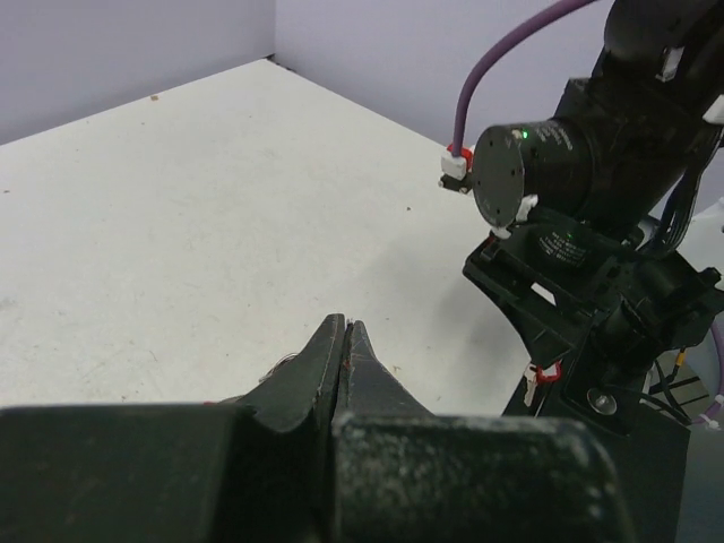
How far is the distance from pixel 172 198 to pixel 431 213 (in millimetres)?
347

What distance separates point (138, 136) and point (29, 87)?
0.462ft

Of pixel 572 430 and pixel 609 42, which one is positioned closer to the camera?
pixel 572 430

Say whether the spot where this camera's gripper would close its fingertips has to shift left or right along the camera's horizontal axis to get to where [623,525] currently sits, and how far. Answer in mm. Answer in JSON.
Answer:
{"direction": "right", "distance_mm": 23}

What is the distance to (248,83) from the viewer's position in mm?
813

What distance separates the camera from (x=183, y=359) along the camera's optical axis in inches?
16.48

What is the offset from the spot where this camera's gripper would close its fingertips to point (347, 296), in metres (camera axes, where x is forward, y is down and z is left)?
(0.350, 0.006, 0.008)

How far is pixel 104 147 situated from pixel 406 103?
510 millimetres

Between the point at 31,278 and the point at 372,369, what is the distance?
49.5 cm

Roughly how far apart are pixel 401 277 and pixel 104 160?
0.436 meters

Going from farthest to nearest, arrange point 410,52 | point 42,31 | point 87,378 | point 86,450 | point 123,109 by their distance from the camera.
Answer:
point 410,52, point 123,109, point 42,31, point 87,378, point 86,450

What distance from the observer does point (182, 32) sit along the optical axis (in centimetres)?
74.0

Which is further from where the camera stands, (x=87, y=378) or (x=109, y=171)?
(x=109, y=171)

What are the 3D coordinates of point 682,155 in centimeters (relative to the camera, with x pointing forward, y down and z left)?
(23.3, -6.4, -17.1)

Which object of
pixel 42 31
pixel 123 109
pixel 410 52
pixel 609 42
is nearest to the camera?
pixel 609 42

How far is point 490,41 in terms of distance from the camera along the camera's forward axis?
2.226 feet

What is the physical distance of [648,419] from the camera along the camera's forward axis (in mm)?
444

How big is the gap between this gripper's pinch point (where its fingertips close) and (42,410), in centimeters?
11.7

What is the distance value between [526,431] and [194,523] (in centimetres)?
2.4

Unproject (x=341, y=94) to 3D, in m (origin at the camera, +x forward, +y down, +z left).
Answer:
(0.900, -0.369, 0.037)

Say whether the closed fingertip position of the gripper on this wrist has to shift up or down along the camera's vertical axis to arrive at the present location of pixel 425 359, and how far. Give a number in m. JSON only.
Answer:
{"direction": "down", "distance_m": 0.068}

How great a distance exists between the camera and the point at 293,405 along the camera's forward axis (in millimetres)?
77

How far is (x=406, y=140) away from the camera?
75.4 cm

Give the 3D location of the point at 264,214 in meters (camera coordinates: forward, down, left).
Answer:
(0.576, -0.081, 0.123)

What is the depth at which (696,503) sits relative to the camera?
1.297 ft

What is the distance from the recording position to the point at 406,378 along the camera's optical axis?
438mm

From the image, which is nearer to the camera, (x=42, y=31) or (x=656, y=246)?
(x=656, y=246)
